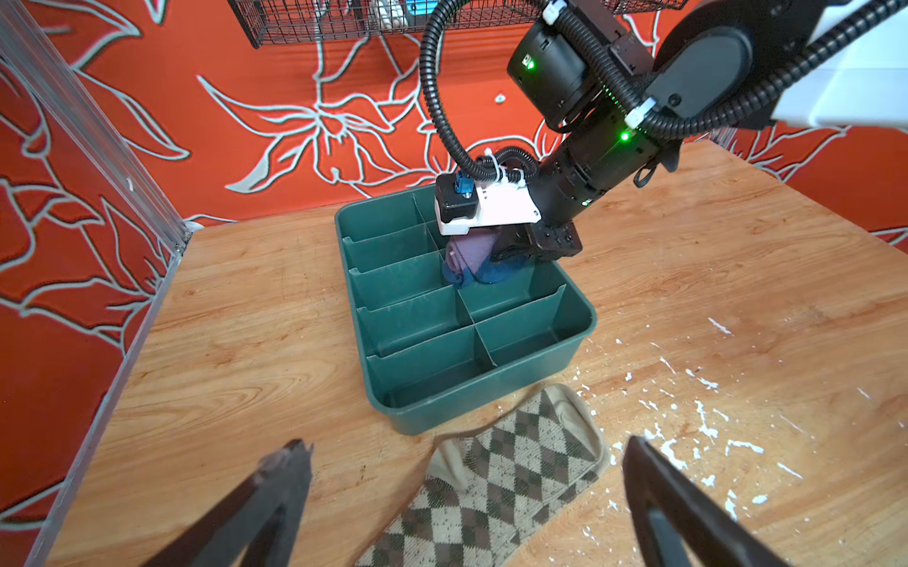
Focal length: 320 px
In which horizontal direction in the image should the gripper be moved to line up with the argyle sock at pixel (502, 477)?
right
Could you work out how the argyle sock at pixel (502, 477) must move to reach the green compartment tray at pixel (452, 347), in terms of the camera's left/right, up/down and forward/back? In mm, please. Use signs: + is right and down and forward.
(-49, -102, 54)
